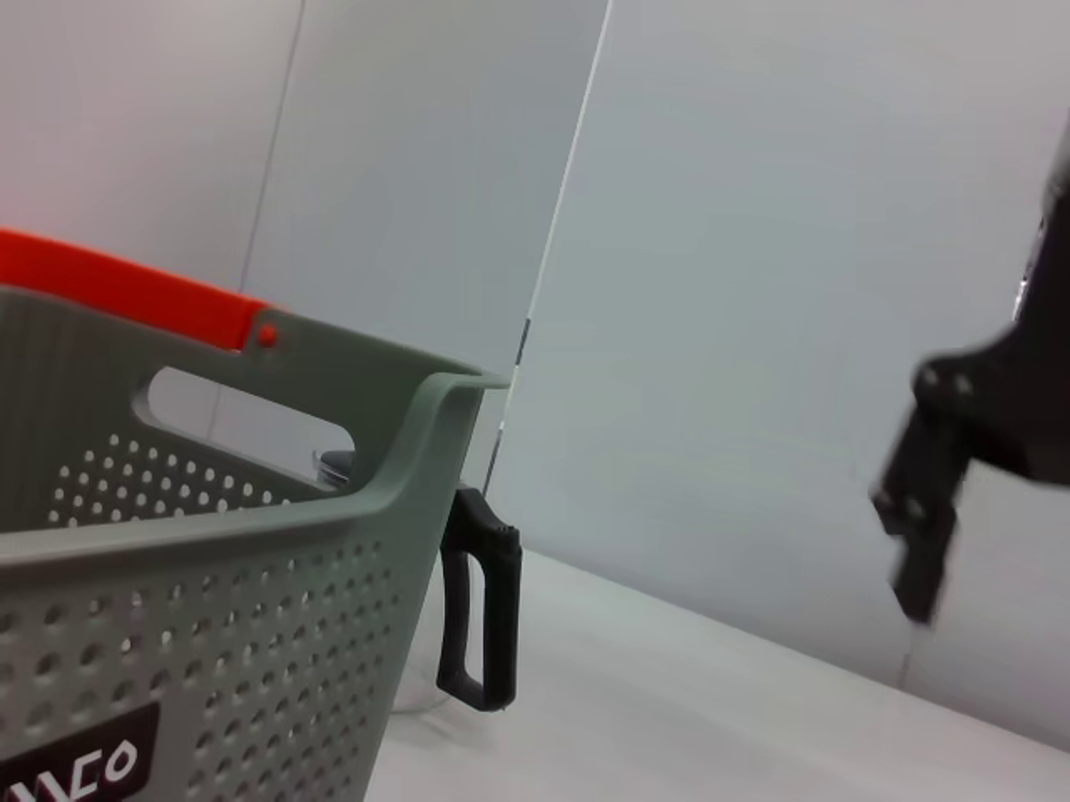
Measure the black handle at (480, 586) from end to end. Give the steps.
Actual size: about 10.5 cm
Edges: (476, 709), (483, 498)
Apparent size = sqrt((483 - 476)^2 + (709 - 498)^2) = 211 px
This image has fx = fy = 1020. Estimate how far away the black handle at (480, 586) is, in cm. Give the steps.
Distance from the camera = focal length * actual size / apparent size = 1020 * 10.5 / 211 = 50.8 cm
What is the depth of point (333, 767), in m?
0.319
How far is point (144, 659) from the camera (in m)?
0.219
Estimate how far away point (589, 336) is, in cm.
91.5
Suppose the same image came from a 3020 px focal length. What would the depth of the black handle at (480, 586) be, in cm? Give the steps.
Distance from the camera = focal length * actual size / apparent size = 3020 * 10.5 / 211 = 150.3 cm
